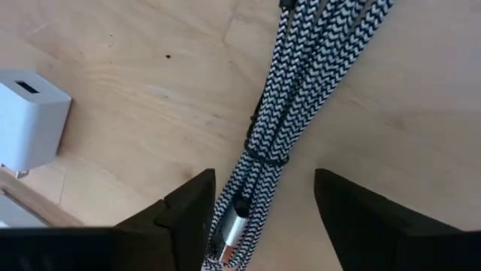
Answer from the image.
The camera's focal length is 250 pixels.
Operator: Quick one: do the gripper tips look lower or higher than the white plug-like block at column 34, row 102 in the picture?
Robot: In the picture, the gripper tips appear lower than the white plug-like block at column 34, row 102.
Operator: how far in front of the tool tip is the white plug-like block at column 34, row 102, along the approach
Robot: Roughly 1.6 centimetres ahead of the tips.
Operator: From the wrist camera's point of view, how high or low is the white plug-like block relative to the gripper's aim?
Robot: 3.1 centimetres up in the tool frame.
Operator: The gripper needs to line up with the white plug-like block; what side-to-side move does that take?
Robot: 10.7 centimetres to the left or so.
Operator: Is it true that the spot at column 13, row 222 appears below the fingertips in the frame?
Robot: Yes.
